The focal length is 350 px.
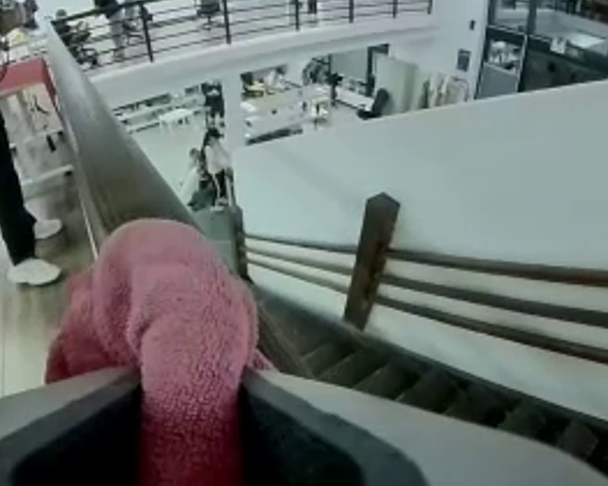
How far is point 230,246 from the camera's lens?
4.98 metres

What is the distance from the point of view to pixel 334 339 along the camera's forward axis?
279.9 cm

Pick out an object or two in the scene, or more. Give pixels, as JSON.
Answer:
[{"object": "cloth", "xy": [167, 304]}]

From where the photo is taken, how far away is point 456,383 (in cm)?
203.1

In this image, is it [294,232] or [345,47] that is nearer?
[294,232]

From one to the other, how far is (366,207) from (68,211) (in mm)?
1908

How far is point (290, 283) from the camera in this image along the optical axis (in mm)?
3723

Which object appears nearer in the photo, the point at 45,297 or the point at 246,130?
the point at 45,297

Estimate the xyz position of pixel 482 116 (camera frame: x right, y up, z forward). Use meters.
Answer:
(0.840, 0.546, 1.559)

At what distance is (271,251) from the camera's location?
387.3 cm

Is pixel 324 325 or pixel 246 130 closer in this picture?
pixel 324 325

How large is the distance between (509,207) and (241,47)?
4754 mm

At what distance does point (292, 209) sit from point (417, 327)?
1.50m

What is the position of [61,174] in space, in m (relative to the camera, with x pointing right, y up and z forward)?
(-1.849, 0.505, 2.225)

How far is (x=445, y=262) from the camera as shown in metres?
2.01

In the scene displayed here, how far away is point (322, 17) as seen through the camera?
578.1 centimetres

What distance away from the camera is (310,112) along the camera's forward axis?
7102 millimetres

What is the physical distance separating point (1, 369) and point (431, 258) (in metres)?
2.24
